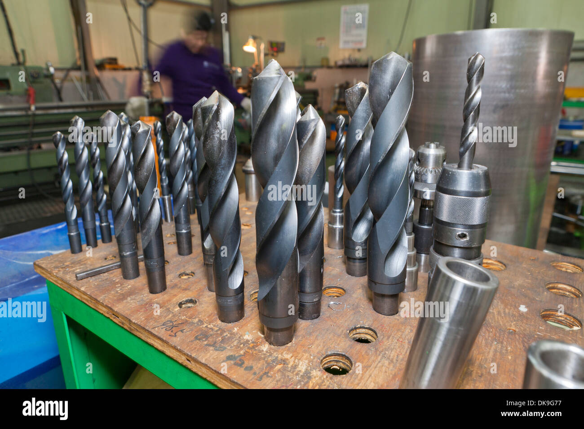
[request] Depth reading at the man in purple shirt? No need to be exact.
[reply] Close to 3412 mm.
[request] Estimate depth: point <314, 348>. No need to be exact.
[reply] Somewhere near 1154 mm.
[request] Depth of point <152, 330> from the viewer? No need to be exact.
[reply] That's 1209 mm.
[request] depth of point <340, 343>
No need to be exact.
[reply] Its depth is about 1167 mm.
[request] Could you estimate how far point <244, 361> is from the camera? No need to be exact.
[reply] Roughly 1127 mm from the viewpoint.
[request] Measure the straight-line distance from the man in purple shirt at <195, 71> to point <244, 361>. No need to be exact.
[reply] Estimated: 2770 mm.
